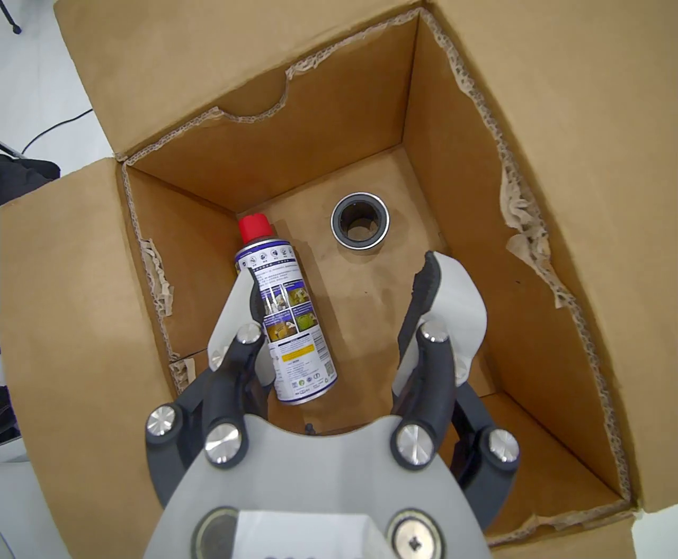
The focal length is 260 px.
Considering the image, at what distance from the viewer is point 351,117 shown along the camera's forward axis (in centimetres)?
21.4

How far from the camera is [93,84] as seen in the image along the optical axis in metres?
0.17

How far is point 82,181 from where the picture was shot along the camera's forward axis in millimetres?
176

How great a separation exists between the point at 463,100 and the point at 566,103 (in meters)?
0.05

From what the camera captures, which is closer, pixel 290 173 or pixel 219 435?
pixel 219 435

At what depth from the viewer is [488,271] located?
0.19 meters

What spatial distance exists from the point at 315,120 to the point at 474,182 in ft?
0.43

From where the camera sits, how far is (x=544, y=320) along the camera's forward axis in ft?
0.45

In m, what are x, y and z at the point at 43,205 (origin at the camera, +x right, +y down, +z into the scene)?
(-0.206, -0.049, 0.174)

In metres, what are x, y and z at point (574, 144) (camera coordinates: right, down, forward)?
(0.120, -0.061, 0.109)

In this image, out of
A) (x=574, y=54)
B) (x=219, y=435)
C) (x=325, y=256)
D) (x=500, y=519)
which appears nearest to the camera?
(x=219, y=435)

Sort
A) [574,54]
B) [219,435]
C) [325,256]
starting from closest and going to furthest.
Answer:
[219,435] → [574,54] → [325,256]

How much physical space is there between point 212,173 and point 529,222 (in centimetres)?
24.0

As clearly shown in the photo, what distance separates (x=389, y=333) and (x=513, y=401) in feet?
0.44

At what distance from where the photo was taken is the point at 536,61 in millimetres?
113

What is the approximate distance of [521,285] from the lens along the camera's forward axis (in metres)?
0.15

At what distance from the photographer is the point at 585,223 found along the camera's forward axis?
0.11 meters

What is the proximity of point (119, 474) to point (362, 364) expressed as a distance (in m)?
0.22

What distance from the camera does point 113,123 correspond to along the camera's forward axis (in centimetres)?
17.6

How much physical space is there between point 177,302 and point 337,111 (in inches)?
7.66

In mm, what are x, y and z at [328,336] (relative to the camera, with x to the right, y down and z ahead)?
(3, 76, 294)

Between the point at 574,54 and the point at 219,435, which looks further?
the point at 574,54

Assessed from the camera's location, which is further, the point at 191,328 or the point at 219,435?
the point at 191,328
